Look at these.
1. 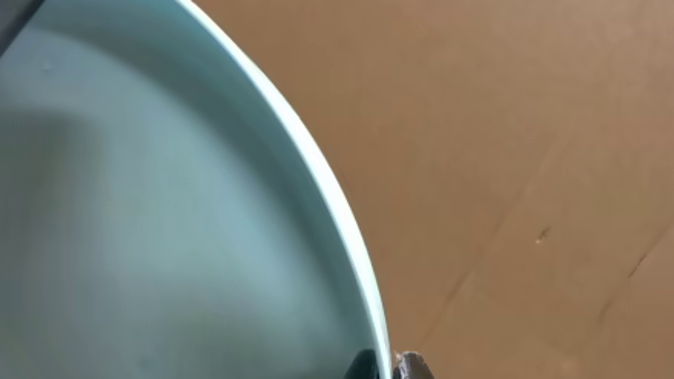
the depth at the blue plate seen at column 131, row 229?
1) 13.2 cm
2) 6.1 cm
1) 13.2 cm

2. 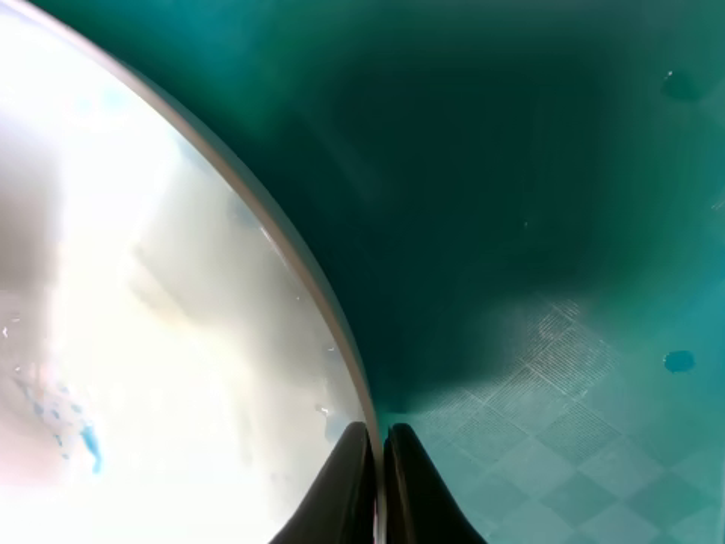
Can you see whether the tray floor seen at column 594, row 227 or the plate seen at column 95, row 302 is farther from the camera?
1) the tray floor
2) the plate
2) the plate

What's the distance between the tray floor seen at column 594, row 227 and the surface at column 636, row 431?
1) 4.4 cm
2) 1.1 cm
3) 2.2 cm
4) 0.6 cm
1) 4.4 cm

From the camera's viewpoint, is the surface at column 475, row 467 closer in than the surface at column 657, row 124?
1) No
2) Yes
1) No

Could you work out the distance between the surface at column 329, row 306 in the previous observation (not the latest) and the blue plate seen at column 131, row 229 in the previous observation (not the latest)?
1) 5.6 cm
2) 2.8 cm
1) 5.6 cm

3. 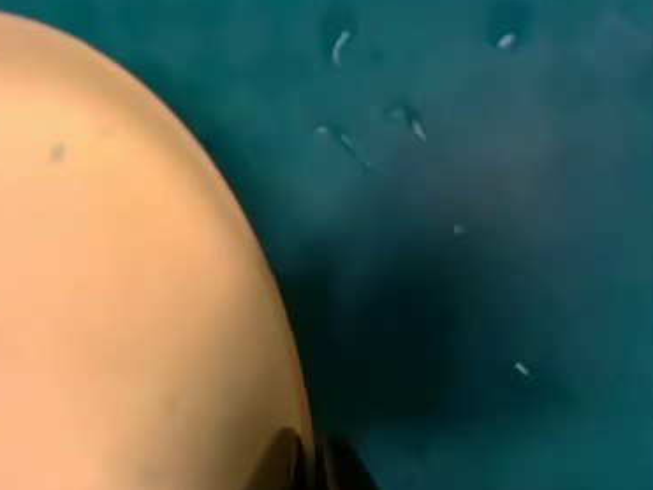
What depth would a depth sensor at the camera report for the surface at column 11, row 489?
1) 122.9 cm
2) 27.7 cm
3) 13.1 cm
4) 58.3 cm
3) 13.1 cm

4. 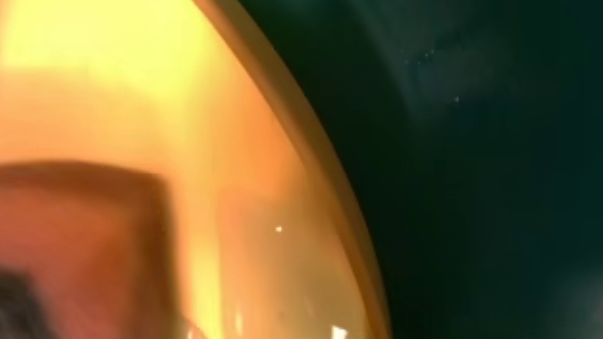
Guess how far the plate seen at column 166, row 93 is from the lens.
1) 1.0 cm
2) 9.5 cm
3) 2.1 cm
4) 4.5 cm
2) 9.5 cm

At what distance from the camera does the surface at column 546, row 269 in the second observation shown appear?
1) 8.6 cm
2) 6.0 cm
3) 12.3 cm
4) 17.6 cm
1) 8.6 cm

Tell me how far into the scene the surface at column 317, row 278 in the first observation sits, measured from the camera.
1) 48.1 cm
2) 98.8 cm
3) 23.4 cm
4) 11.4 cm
4) 11.4 cm

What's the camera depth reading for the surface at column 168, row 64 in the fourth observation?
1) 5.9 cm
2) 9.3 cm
2) 9.3 cm

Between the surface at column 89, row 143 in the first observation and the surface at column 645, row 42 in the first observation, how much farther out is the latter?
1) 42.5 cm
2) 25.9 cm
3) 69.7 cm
2) 25.9 cm

